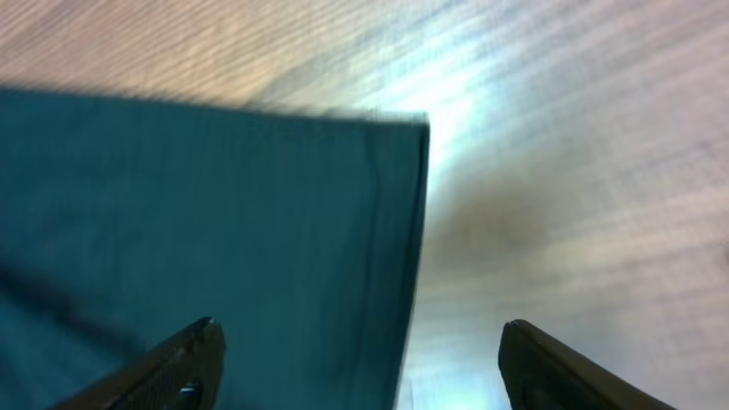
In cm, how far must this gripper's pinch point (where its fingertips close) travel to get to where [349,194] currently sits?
9.4

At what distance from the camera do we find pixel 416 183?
0.17 meters

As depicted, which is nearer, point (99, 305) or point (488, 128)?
point (488, 128)

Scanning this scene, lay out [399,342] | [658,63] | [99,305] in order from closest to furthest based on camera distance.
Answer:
[658,63] → [399,342] → [99,305]

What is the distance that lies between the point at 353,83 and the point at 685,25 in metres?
0.13

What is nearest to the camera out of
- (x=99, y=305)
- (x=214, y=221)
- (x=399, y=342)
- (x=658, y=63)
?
(x=658, y=63)

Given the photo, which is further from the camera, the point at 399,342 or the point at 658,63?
the point at 399,342

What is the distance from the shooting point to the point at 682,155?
0.473 feet

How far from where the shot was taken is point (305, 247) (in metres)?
0.19

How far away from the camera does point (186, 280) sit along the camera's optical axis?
8.21 inches

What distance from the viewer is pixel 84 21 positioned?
21.1 cm

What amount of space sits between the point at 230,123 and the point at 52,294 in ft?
0.56

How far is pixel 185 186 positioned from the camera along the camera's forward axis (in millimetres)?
203

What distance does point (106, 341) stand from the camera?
22.8cm

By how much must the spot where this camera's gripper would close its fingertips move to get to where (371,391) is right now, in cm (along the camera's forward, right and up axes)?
(9.1, 0.6, -6.0)

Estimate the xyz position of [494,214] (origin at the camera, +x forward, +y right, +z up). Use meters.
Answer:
(0.164, 0.059, -0.005)

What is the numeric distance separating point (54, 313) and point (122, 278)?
0.06 m

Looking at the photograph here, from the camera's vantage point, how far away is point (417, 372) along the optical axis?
17.9cm

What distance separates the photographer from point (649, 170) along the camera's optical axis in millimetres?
147

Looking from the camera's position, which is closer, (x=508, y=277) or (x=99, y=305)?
(x=508, y=277)

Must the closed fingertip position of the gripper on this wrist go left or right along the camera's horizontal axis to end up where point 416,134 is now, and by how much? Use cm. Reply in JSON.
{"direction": "right", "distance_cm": 2.5}

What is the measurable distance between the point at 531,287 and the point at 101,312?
0.809 feet

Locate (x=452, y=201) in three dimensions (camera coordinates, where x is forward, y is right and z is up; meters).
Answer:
(0.168, 0.042, 0.001)

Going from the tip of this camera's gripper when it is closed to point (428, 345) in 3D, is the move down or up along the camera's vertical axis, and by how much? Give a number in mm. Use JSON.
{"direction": "down", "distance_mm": 33}

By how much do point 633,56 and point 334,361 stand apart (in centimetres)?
19.1

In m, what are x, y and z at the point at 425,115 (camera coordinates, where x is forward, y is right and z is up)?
(0.168, 0.029, 0.040)

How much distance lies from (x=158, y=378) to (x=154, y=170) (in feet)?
0.56
